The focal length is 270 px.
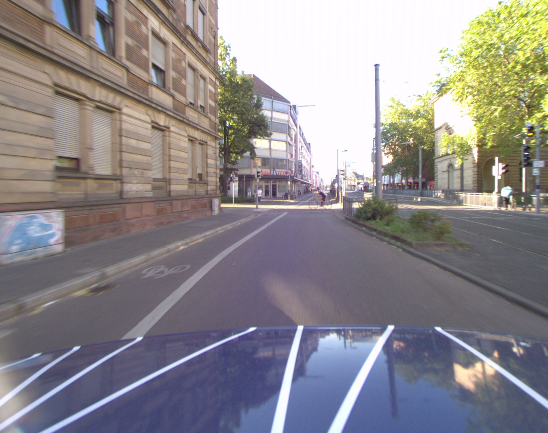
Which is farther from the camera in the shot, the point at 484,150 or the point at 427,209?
the point at 484,150

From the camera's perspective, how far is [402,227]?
10.1 m

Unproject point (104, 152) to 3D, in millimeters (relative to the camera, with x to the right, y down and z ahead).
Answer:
(-5303, -2074, 8975)

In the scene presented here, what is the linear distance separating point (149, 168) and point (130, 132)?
148 centimetres

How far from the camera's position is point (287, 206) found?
76.1 feet

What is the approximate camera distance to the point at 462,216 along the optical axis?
14.3 m

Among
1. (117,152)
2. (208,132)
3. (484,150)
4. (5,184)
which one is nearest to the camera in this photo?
(5,184)

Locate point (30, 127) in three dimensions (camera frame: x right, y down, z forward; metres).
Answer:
(-5.51, -2.08, 6.59)

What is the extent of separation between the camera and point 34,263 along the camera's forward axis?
20.9 feet

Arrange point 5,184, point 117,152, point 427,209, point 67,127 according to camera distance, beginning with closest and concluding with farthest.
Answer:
point 5,184 → point 67,127 → point 117,152 → point 427,209

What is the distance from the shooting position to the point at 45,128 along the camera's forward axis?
6.91 m

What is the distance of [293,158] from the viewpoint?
160 ft

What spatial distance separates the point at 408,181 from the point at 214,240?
69008mm

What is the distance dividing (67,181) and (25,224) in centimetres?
181

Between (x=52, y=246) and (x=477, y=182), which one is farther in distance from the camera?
(x=477, y=182)

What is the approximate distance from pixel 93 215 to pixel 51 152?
193 centimetres

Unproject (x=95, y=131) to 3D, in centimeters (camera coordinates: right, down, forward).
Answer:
(-538, -262, 860)

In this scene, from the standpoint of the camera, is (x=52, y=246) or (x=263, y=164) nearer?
(x=52, y=246)

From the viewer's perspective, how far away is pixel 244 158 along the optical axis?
41173 mm

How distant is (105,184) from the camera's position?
29.2 feet

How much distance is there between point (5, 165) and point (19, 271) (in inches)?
88.3

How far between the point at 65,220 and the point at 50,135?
84.8 inches

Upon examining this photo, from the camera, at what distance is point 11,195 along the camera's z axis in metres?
6.36
